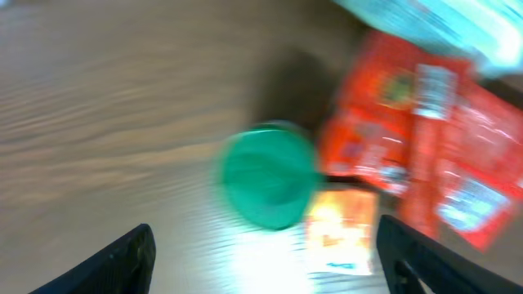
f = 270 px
the package near (x=341, y=213) lateral offset	Right by 6.4 centimeters.
measured depth of the package near (x=341, y=213)	20.6 centimeters.
